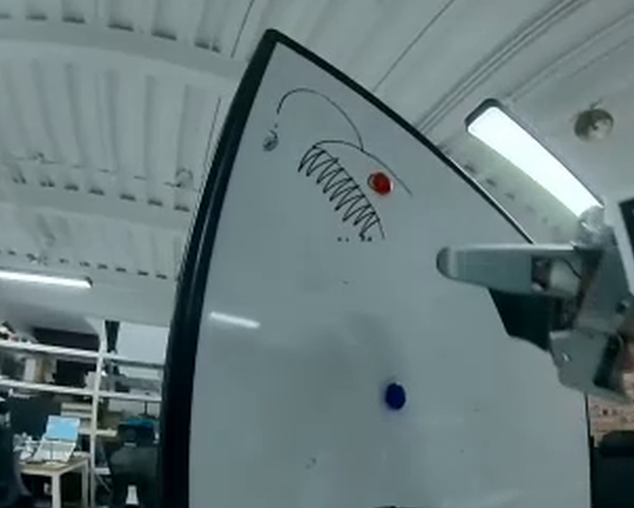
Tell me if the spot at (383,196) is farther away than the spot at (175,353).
yes
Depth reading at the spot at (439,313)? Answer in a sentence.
From the look of it, the spot at (439,313) is 16.2 in from the camera.
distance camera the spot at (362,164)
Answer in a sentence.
From the look of it, the spot at (362,164) is 17.3 in from the camera.
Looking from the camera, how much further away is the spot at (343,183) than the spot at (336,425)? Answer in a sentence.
Seen from the camera, the spot at (343,183) lies further off than the spot at (336,425) by about 5.4 in.
